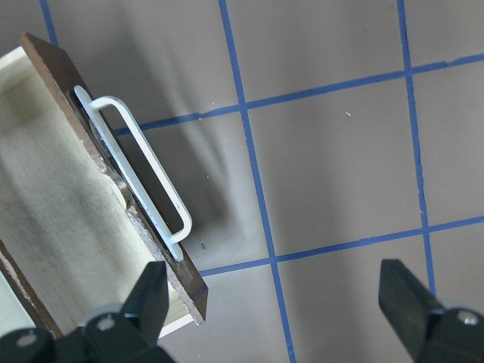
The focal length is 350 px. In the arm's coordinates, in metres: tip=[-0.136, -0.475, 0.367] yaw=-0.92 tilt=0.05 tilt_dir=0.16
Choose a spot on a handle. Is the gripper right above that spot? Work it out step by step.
Handle: pixel (91, 106)
Where the gripper would land: (256, 166)
Error right in the picture ≈ -0.162 m
Error up in the picture ≈ 0.082 m
Picture right, in the arm's axes = (cos(yaw), sin(yaw)) = (cos(-0.92), sin(-0.92)) = (0.606, -0.796)
Picture up, in the arm's axes = (-sin(yaw), cos(yaw)) = (0.796, 0.606)
Move = error right × picture right + error up × picture up = -0.162 × (0.606, -0.796) + 0.082 × (0.796, 0.606) = (-0.033, 0.179) m
Goal = tip + move = (-0.136, -0.475) + (-0.033, 0.179) = (-0.169, -0.296) m
Length of the move = √((-0.033)² + 0.179²) = 0.182 m
Lined up (within 0.02 m)? 0.182 ≥ 0.02, so no
